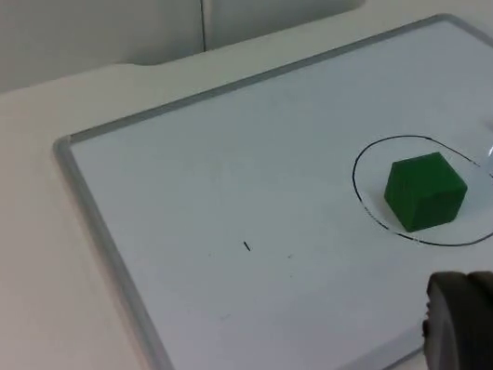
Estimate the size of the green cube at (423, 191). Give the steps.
Actual size ≈ 7.5 cm
Endpoints: (386, 200), (464, 182)
Size in the image = √((464 − 386)² + (200 − 182)²) = 80 px
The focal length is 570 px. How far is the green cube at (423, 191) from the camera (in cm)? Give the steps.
Distance from the camera = focal length × actual size ÷ size in the image = 570 × 7.5 ÷ 80 = 53.4 cm
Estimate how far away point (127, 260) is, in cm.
52.2
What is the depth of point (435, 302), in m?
0.115
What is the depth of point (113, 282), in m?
0.505
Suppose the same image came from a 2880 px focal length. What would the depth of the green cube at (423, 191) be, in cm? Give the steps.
Distance from the camera = focal length × actual size ÷ size in the image = 2880 × 7.5 ÷ 80 = 270.0 cm
